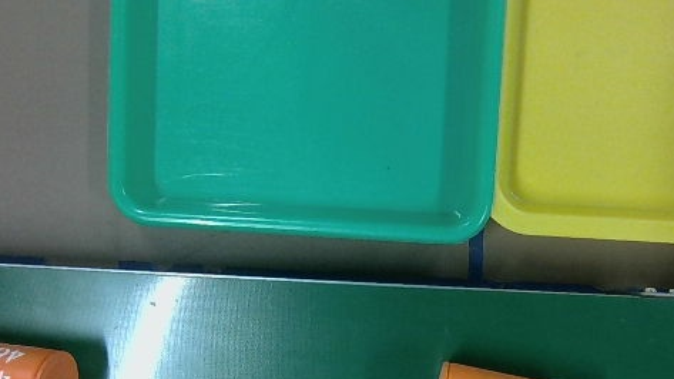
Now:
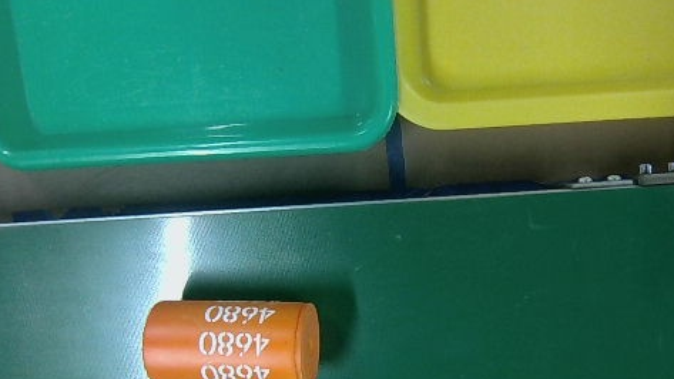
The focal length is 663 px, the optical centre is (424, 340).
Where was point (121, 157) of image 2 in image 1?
[241, 225]
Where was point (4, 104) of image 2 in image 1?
[138, 167]
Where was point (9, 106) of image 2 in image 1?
[142, 169]
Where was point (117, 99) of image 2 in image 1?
[239, 175]
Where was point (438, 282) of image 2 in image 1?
[516, 364]
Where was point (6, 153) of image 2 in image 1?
[134, 209]
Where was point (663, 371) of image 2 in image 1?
out of view
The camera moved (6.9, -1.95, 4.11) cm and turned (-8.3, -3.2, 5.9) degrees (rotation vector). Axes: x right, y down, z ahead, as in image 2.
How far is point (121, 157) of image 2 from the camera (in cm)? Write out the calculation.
In image 1: (241, 225)
Lens distortion: small
Corrected for the turn = (241, 225) rotated by (8.3, 3.2, -5.9) degrees = (259, 144)
Disparity in x = 259 - 121 = 138 px
Pixels from centre = 259 - 424 = -165 px
Depth = (focal length * move right - pixels from centre * move ahead) / disparity = (663 * 6.9 - (-165) * 4.11) / 138 = (4574.7 - (-678.15)) / 138 = 5252.85 / 138 = 38.1 cm
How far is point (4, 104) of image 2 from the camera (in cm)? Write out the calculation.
In image 1: (138, 167)
Lens distortion: small
Corrected for the turn = (138, 167) rotated by (8.3, 3.2, -5.9) degrees = (147, 95)
Disparity in x = 147 - 4 = 143 px
Pixels from centre = 147 - 424 = -277 px
Depth = (focal length * move right - pixels from centre * move ahead) / disparity = (663 * 6.9 - (-277) * 4.11) / 143 = (4574.7 - (-1138.47)) / 143 = 5713.17 / 143 = 40.0 cm
